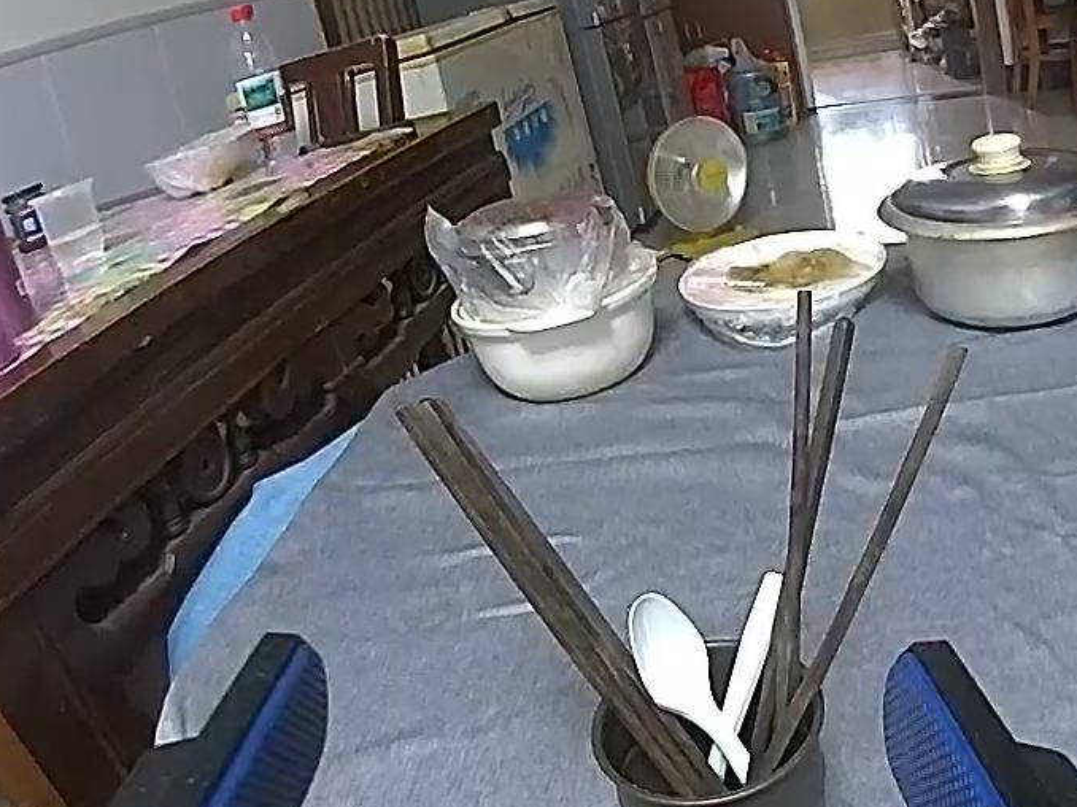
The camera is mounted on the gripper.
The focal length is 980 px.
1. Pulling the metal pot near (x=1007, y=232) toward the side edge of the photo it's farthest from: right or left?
left
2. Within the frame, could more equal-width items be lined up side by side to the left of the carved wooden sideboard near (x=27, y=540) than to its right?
no
